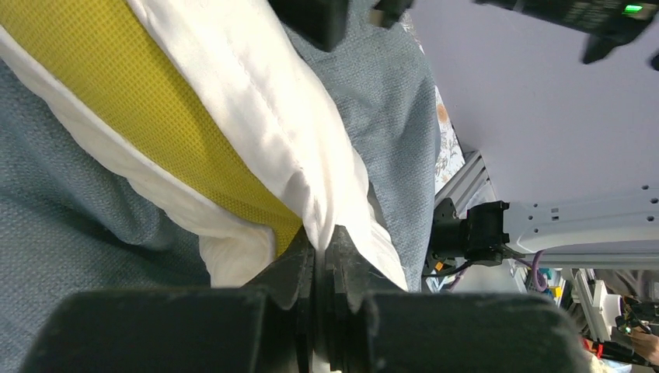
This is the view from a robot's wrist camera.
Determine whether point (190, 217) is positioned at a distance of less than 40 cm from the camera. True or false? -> True.
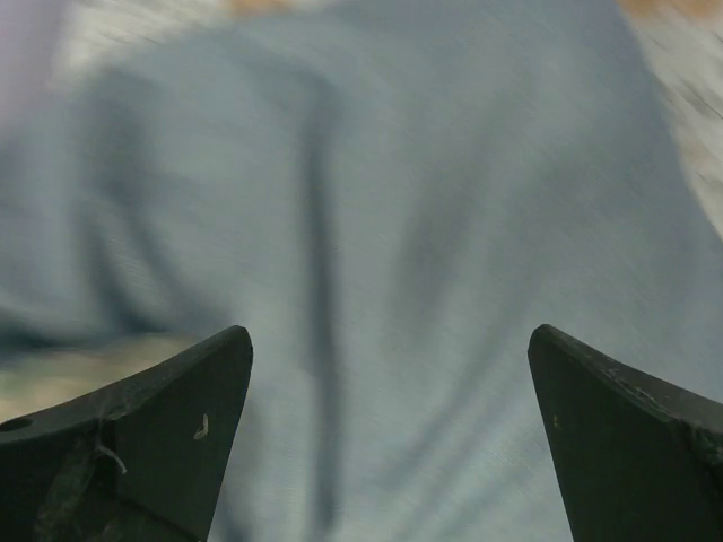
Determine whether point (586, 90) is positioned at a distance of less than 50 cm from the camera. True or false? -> True.
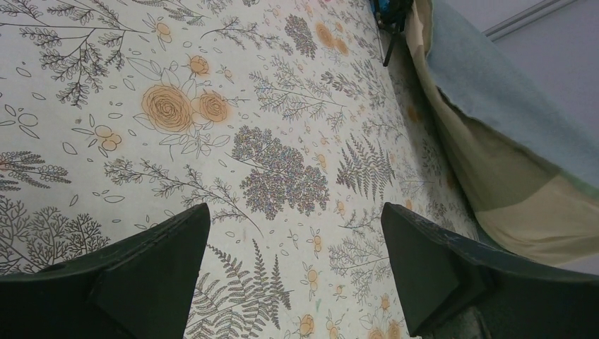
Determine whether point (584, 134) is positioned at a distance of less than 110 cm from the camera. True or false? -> True.
